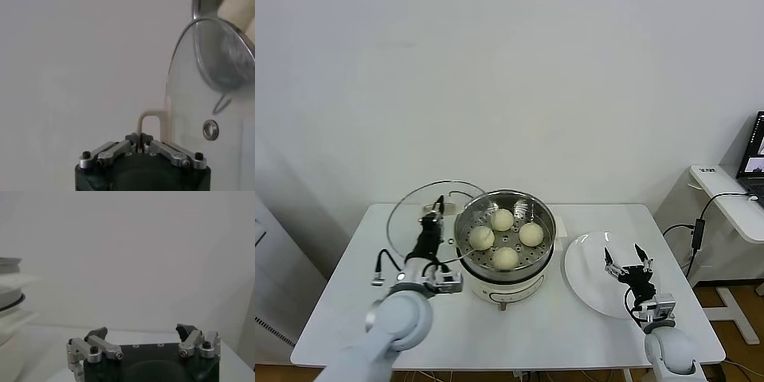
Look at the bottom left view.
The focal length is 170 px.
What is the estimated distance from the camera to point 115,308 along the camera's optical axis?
1.834ft

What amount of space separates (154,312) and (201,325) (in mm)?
161

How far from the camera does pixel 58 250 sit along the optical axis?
1.771 ft

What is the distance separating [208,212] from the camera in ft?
1.579

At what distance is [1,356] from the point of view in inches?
10.79

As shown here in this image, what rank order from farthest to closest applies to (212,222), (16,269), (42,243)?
1. (42,243)
2. (212,222)
3. (16,269)

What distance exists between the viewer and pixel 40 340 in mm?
479

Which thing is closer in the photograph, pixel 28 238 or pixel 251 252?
pixel 251 252

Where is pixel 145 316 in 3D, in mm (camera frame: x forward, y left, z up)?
(557, -60, -98)

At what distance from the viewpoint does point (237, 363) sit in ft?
1.265

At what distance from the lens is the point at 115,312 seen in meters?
0.562

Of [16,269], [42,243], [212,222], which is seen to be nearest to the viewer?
[16,269]

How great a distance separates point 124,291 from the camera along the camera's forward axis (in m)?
0.546

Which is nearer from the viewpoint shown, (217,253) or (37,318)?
(217,253)

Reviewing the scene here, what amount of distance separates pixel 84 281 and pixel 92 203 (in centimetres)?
23.2

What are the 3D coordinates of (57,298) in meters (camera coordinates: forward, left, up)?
(0.568, 0.228, -0.039)

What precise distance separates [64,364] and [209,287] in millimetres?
450

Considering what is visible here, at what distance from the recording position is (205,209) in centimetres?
48.0

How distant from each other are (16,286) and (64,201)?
0.367 metres

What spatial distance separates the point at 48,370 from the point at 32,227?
1.381ft

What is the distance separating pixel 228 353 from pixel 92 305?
416 millimetres

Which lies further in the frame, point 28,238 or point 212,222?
point 28,238

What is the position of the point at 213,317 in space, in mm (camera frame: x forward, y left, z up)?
(537, -275, -99)
